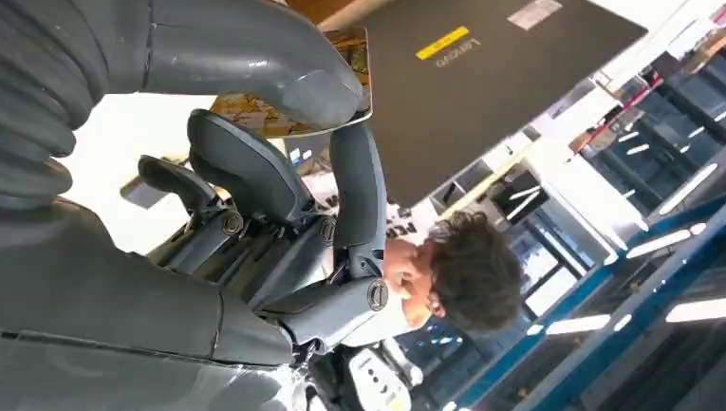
What's the z-distance of the spot at (617,339) from the camera in mm? Reply in plain English. Depth: 3712 mm.
What is the distance between the camera and the spot at (397,19) in mm? Reply in plain English. Approximately 498 mm.
If you stretched a string from the spot at (412,167) straight to the spot at (596,364), how long would it be in mm? Reply in plain English. Estimated: 4120 mm.
Where along the depth axis is the spot at (412,167), counting from the camera in mm? Reply in plain English. Roughly 390 mm from the viewpoint.
The spot at (406,78) — depth in mm? Reply in plain English. Maybe 449 mm.
Give me the difference in range between the spot at (596,364) and the spot at (683,29), the first being farther. (in mm) Reply in plain English. Looks like 3018 mm.
Quick one: depth of the spot at (400,160) in mm? Reply in plain English. About 395 mm from the camera.
